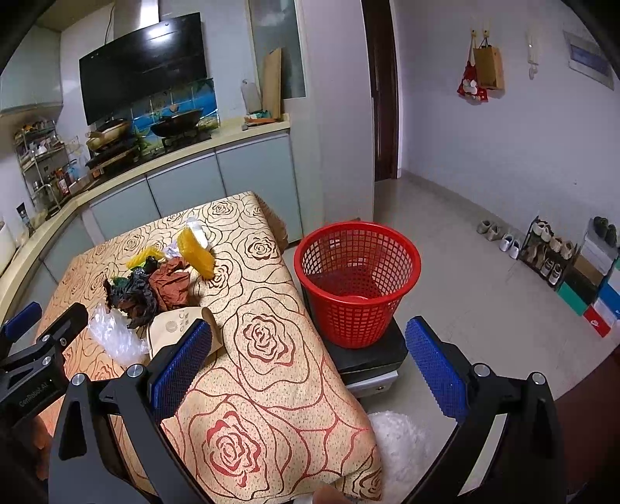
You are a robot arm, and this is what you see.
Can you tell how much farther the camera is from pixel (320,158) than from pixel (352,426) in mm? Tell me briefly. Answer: Taking pixel (352,426) as the reference, pixel (320,158) is farther away by 793 mm.
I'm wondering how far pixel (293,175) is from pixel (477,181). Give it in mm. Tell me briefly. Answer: Pixel (477,181) and pixel (293,175) sit about 1504 mm from each other.
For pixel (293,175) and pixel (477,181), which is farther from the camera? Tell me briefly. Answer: Of pixel (293,175) and pixel (477,181), the one farther from the camera is pixel (477,181).
